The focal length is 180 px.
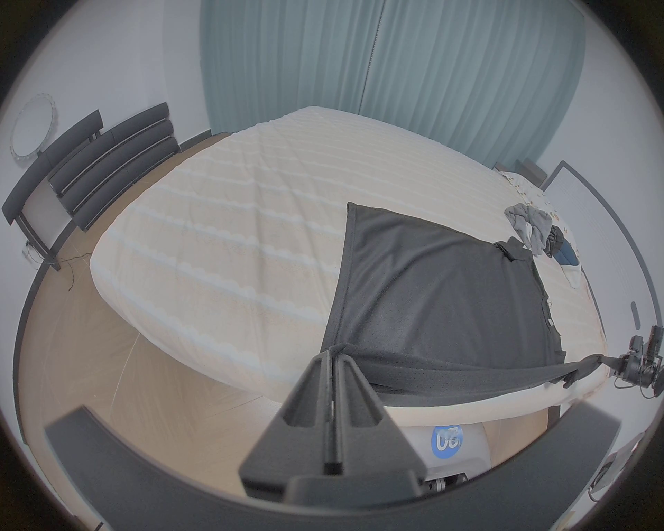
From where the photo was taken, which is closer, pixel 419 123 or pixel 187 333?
pixel 187 333

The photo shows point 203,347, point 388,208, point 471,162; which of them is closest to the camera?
point 203,347

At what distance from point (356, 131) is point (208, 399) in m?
1.18

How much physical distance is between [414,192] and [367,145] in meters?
0.31

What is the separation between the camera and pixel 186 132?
1442mm

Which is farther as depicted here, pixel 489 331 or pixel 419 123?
pixel 419 123

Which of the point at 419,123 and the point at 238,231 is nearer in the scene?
the point at 238,231

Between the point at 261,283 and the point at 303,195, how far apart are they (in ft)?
0.67

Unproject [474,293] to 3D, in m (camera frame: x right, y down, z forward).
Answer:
(0.251, 0.048, 0.261)

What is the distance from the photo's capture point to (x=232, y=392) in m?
0.46

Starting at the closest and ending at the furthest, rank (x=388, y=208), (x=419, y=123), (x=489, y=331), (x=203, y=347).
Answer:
(x=203, y=347) → (x=489, y=331) → (x=388, y=208) → (x=419, y=123)

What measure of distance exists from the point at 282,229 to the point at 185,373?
24.63 inches

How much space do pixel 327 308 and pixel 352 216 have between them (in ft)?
0.59

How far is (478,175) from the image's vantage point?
2.344ft

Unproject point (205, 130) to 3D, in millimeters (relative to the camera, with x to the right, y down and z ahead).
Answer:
(-1591, -1711, 1631)

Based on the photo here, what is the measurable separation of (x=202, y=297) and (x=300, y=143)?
540 millimetres

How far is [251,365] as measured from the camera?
0.587 feet

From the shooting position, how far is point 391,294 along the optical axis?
0.25m

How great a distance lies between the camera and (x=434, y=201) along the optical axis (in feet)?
1.41

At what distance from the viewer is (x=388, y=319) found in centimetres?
22.5

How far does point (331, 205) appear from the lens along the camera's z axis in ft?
1.12

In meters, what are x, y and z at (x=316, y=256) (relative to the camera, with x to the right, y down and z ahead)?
(-0.022, -0.014, 0.270)

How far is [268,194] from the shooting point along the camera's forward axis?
1.097 feet
